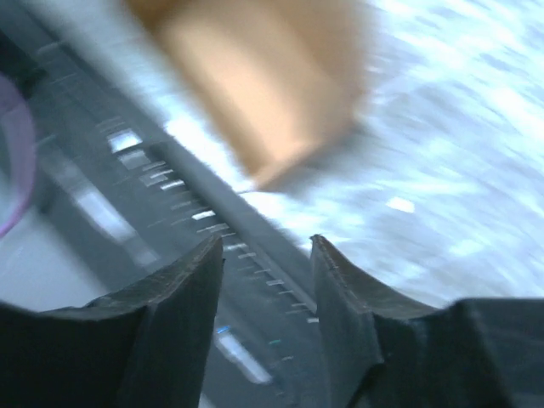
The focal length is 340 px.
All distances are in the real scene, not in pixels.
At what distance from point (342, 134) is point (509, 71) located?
0.121m

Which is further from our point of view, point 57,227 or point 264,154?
point 57,227

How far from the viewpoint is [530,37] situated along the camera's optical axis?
0.227 meters

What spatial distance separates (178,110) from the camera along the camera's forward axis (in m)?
0.284

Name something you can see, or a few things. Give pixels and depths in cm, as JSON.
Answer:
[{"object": "box", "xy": [255, 85], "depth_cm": 26.9}]

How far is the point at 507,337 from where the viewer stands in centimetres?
3.1

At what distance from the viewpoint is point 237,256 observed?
27.1 cm

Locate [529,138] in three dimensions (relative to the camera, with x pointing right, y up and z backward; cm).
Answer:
(17.2, 4.4, -22.7)

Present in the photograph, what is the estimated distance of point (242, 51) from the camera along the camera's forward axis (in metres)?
0.272

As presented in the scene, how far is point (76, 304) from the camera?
302 millimetres

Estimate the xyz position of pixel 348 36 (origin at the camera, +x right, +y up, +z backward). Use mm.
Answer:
(54, 126, -253)

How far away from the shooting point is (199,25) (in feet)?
0.919

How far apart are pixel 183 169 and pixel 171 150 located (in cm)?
2.0

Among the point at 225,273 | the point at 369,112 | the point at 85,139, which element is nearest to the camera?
the point at 369,112

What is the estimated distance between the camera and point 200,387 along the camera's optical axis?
0.362 ft

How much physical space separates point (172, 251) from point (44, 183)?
144 mm

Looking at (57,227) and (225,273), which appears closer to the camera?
(225,273)

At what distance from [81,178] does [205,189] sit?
12.2 centimetres
